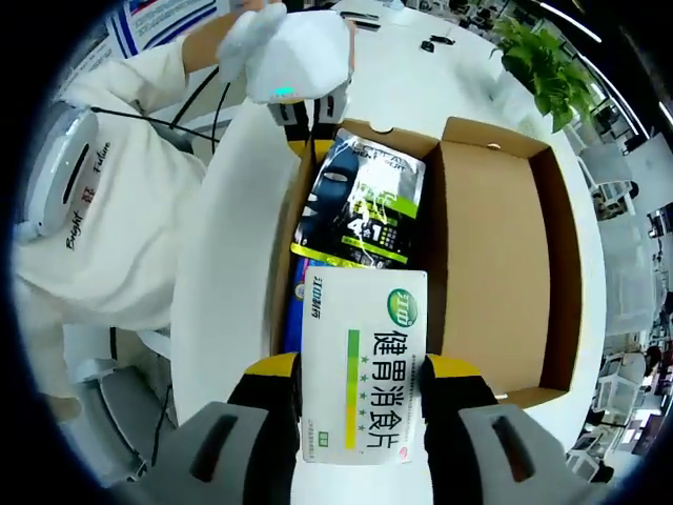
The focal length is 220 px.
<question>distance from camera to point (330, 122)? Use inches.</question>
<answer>8 in.</answer>
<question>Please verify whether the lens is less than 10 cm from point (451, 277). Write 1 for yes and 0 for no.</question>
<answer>0</answer>
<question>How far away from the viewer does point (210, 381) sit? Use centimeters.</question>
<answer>21 cm.</answer>
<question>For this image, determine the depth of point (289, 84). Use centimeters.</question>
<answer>9 cm.</answer>
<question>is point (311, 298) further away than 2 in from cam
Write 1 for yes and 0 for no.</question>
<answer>1</answer>
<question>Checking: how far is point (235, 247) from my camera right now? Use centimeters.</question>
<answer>26 cm.</answer>
